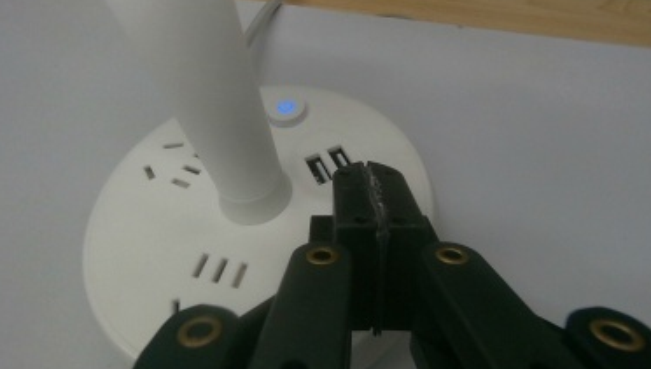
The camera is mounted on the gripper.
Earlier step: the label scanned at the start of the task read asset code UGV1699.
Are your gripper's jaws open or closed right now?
They are closed.
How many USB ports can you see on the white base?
There are two USB ports on the base.
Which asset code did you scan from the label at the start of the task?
UGV1699
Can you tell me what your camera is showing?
My black gripper is in front of a round white power-outlet base with a white post, socket slots, USB ports and a glowing blue button, on a pale surface.
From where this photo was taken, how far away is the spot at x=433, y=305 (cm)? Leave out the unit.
6.6
